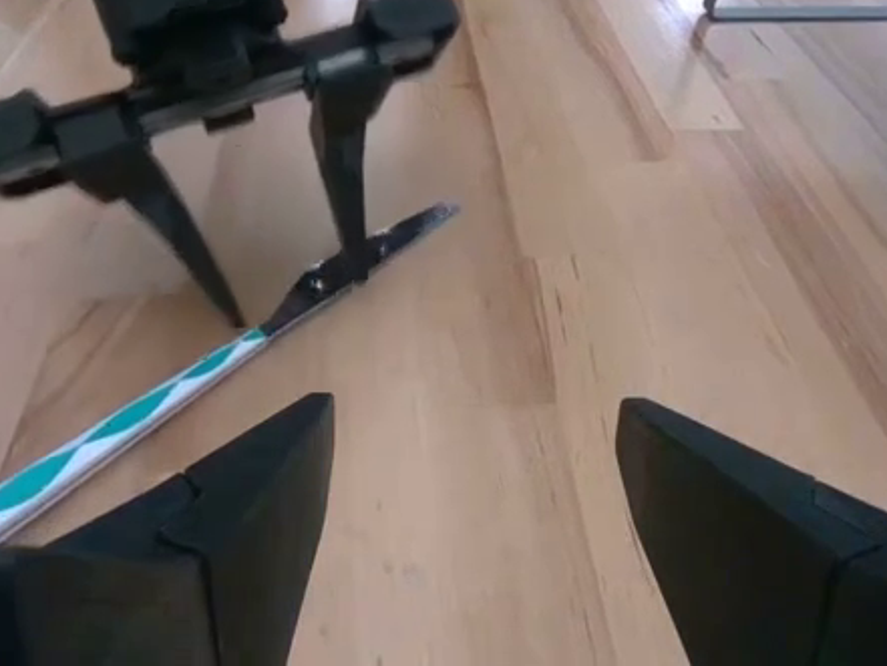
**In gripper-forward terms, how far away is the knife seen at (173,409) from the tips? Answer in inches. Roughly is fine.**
4

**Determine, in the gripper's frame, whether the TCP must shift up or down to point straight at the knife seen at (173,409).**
down

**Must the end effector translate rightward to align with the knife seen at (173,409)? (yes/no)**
No

